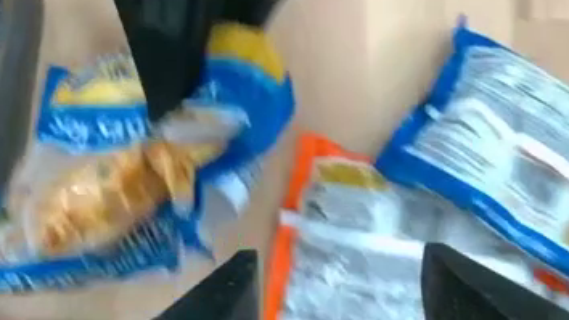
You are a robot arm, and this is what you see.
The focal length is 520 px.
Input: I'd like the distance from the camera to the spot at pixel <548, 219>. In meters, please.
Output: 0.258 m
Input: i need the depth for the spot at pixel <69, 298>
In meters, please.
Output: 0.284 m
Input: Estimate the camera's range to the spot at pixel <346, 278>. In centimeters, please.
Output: 26.6 cm
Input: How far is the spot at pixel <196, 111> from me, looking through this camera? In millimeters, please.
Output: 181 mm
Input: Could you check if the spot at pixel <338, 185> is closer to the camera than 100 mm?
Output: no
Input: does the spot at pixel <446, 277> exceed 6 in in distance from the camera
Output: no
